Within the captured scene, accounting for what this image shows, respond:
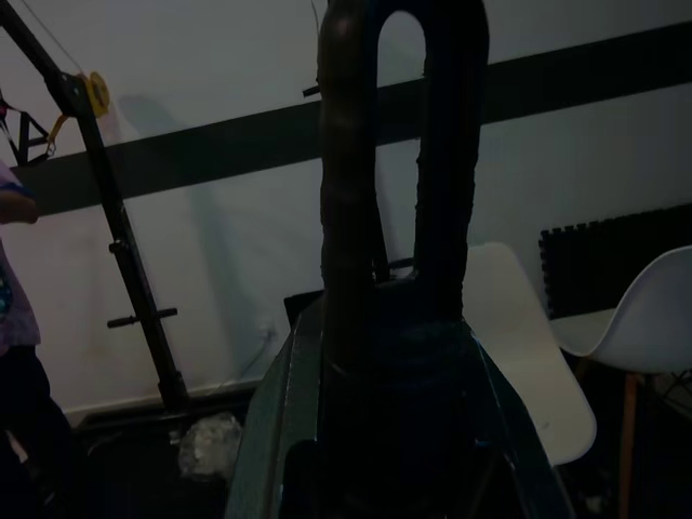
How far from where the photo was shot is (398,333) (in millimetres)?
73

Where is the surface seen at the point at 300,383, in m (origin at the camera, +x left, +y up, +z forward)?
(0.008, -0.021, 0.072)

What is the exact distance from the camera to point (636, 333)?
1013 millimetres

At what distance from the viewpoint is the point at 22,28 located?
137.9 centimetres

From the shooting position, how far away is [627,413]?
1125 mm

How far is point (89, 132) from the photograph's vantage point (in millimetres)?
1661

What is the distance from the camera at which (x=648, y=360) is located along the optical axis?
3.398ft

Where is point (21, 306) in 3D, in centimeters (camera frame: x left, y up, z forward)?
(94.1, -13.8, 125.0)

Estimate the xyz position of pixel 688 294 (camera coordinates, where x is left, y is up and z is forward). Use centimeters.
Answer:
(-76.9, -8.1, 97.2)

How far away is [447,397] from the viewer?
0.074 meters

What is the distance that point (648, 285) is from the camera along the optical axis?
95.1 cm

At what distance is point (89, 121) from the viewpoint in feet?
5.440
